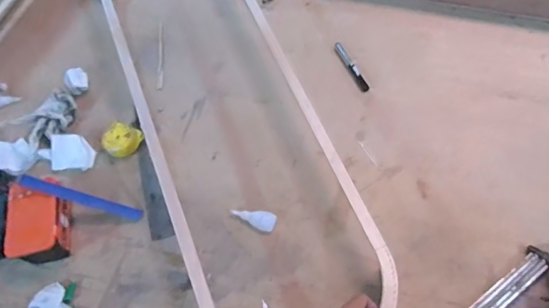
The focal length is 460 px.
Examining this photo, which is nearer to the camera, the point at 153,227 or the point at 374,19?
the point at 153,227

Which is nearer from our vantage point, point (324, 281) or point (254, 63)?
point (324, 281)

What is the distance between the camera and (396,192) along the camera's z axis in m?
0.83

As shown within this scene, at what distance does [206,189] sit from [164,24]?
0.48 metres

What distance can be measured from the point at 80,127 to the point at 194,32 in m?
0.34

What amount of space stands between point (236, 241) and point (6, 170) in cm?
46.9

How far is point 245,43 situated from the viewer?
1.10 meters

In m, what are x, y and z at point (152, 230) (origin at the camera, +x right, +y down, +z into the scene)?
(-0.217, 0.143, 0.875)

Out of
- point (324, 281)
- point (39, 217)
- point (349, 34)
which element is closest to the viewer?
point (324, 281)

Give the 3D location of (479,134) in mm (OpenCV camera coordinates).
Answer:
(428, -42, 908)

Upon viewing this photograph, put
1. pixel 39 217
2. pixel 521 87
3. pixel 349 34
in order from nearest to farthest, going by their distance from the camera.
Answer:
1. pixel 39 217
2. pixel 521 87
3. pixel 349 34

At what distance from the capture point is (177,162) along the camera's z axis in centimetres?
96.4

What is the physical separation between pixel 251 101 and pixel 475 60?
512mm

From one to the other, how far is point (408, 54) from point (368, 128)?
24.2 cm

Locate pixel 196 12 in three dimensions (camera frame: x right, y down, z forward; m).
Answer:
(-0.176, -0.333, 1.193)

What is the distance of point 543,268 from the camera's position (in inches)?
26.76

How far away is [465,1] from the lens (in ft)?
3.55

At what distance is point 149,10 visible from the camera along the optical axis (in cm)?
121.2

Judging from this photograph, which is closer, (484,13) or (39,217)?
(39,217)

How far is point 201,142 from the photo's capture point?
0.98 m

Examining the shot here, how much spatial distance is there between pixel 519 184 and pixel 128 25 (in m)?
0.96

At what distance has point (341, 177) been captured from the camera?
2.513 feet

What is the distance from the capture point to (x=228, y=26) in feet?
3.75
